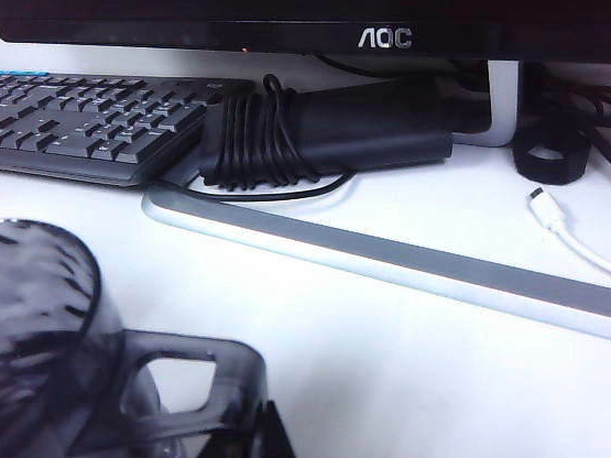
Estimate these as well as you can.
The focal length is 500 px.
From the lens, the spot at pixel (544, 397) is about 17cm away.
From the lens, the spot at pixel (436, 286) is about 22cm away.
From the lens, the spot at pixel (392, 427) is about 17cm away.
